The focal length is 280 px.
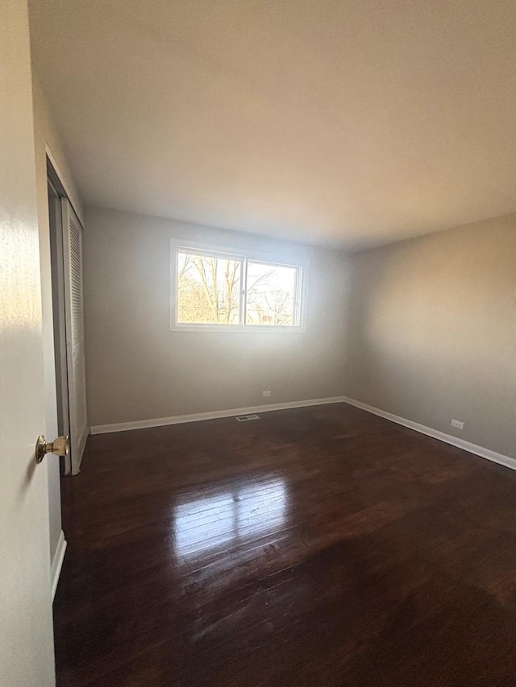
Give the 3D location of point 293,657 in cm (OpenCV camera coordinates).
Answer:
(15, 129, 116)

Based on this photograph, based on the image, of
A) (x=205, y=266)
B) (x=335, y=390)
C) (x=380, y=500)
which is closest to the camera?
(x=380, y=500)

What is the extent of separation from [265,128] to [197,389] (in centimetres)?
292

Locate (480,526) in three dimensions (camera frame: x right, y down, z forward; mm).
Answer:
(1560, 1280, 1982)

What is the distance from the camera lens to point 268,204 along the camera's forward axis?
2.88 m

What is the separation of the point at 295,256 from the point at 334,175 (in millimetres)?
2034

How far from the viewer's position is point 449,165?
2.05 m

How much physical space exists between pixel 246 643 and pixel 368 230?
3.88 metres

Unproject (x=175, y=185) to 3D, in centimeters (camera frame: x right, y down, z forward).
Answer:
(-74, -142, 254)

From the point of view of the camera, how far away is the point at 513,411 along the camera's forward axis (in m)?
2.84

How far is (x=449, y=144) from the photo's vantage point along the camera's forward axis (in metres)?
1.81

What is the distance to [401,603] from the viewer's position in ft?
4.60

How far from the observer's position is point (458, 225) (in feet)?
10.7

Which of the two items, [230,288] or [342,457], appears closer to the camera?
[342,457]

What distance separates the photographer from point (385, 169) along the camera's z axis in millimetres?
2143

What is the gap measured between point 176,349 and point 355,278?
3.12 m

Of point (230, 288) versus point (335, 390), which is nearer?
point (230, 288)

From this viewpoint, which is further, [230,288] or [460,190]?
[230,288]

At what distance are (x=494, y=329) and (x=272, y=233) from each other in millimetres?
2799

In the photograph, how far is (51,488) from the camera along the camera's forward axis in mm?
1493

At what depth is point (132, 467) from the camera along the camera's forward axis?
2557 mm

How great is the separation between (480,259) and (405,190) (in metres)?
1.37

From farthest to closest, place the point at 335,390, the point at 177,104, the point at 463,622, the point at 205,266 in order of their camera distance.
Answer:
the point at 335,390, the point at 205,266, the point at 177,104, the point at 463,622
